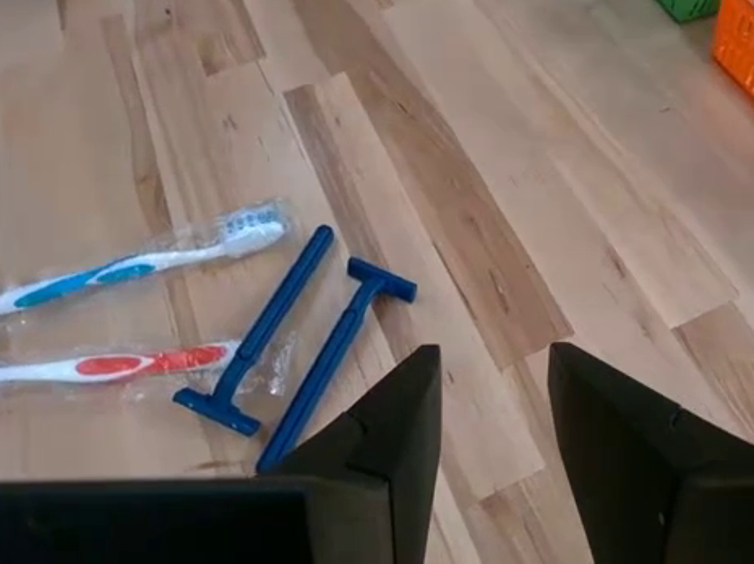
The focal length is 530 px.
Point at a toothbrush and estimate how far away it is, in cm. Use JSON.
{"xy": [253, 226], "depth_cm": 28.7}
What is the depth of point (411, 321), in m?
0.272
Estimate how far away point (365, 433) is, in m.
0.067
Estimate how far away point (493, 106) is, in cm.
33.7
